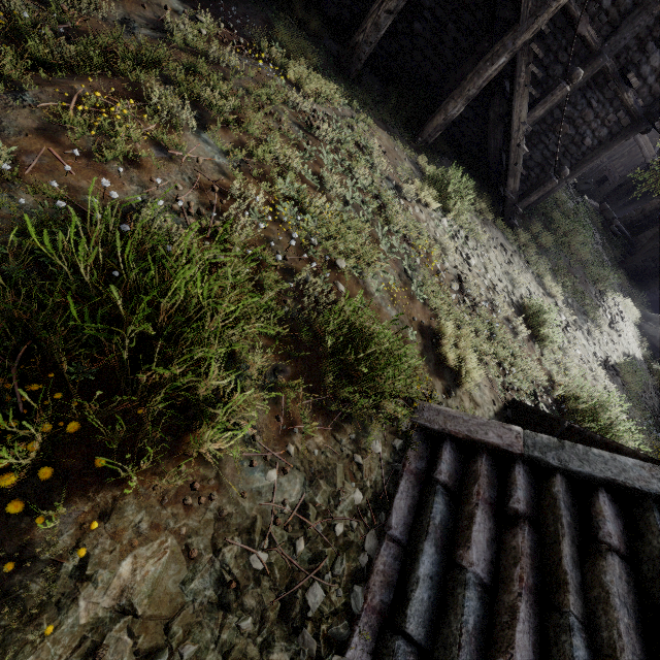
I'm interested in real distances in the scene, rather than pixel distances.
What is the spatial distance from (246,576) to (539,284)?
999cm

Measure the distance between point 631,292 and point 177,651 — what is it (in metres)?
23.0

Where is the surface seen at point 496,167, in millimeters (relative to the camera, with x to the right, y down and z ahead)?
(5287, -5156, 10477)

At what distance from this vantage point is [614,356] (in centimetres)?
1041

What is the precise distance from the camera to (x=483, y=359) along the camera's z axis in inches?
195

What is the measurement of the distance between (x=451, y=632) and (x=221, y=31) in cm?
790

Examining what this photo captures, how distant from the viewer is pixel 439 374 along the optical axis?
4.24 m

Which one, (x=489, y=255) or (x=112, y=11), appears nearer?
(x=112, y=11)

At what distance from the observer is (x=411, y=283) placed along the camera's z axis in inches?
192

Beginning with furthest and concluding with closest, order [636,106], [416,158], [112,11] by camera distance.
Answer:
[636,106], [416,158], [112,11]

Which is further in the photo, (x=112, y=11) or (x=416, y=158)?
(x=416, y=158)

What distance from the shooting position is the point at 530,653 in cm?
212

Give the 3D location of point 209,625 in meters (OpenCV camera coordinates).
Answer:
(-0.66, 1.62, 1.81)

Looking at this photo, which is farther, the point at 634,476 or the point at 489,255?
the point at 489,255

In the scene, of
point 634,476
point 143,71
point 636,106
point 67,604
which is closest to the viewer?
point 67,604

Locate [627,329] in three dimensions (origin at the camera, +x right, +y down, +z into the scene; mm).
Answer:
(11354, -20, 12594)

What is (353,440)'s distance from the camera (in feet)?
9.69

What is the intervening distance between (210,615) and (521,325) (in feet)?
23.0

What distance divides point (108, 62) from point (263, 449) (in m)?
4.27

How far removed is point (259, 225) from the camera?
3.26 m

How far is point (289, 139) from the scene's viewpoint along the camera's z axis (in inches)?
182

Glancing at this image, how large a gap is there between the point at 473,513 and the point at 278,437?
176 cm

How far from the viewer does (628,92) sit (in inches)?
345
